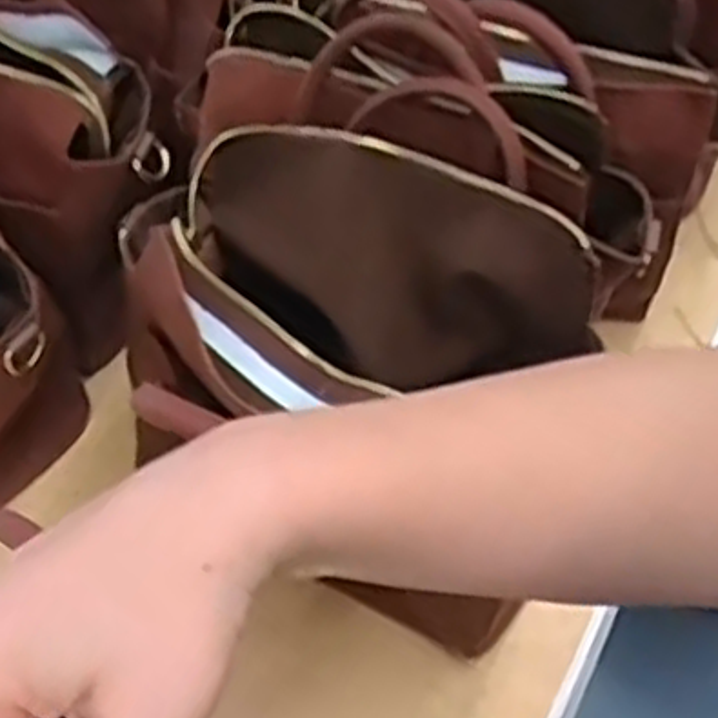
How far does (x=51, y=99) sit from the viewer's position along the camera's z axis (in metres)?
0.650

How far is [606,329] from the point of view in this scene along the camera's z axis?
796 millimetres

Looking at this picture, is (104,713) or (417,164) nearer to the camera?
(104,713)

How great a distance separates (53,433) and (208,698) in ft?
1.516

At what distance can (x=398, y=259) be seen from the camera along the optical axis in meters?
0.617

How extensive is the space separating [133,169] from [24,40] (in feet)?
0.341

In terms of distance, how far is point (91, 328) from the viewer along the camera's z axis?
700mm

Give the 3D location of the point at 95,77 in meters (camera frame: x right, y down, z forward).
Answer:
(-0.151, -0.160, 0.658)

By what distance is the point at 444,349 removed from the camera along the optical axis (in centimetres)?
60.6

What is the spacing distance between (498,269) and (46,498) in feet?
1.039

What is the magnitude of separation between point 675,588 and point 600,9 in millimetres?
426

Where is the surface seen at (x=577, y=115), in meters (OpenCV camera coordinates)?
(0.108, -0.121, 0.606)

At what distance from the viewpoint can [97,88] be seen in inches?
25.90

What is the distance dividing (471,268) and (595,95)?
0.397 ft

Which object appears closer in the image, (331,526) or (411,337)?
(331,526)

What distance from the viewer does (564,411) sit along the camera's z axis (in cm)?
32.7

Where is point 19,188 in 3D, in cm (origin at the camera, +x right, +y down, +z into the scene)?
(-19.2, -9.6, 64.2)

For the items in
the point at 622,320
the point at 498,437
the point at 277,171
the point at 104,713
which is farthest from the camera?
the point at 622,320

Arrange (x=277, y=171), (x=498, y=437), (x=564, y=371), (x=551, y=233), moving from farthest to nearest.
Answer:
(x=277, y=171)
(x=551, y=233)
(x=564, y=371)
(x=498, y=437)

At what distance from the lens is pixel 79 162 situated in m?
0.639

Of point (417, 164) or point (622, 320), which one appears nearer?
point (417, 164)

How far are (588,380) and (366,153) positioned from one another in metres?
0.310

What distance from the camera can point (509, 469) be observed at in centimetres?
30.4
